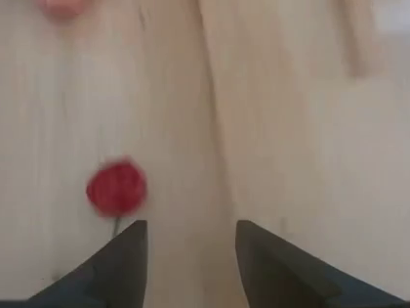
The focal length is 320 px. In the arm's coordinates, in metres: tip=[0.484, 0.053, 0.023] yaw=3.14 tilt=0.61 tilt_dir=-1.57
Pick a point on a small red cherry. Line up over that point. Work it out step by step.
Small red cherry: pixel (117, 189)
Where the gripper would land: (189, 235)
Offset right in the image: about -0.031 m
Offset up in the image: about 0.018 m
Image right, in the arm's axes = (cos(yaw), sin(yaw)) = (cos(3.14), sin(3.14)) = (-1.000, 0.002)
Image up, in the arm's axes = (-sin(yaw), cos(yaw)) = (-0.002, -1.000)
Move = offset right * image right + offset up * image up = -0.031 * (-1.000, 0.002) + 0.018 * (-0.002, -1.000) = (0.031, -0.018) m
Target = tip + move = (0.484, 0.053) + (0.031, -0.018) = (0.515, 0.035) m
Distance to move = sqrt(0.031^2 + (-0.018)^2) = 0.036 m
Lined up already (within 0.02 m)? 0.036 >= 0.02, so no
